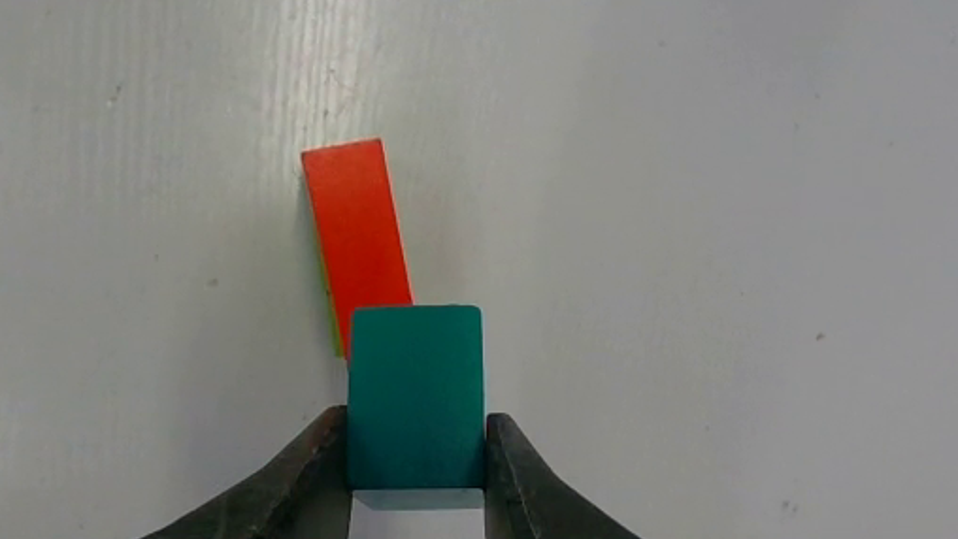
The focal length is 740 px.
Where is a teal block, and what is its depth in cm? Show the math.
Location: (415, 408)
Edges: (415, 306), (415, 487)
Span in pixels = 487 - 306 = 181 px
Actual span ≈ 3.5 cm
Depth = focal length × actual span / span in pixels = 740 × 3.5 / 181 = 14.3 cm
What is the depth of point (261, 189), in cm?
28.6
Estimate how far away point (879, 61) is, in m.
0.327
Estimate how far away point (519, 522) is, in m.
0.090
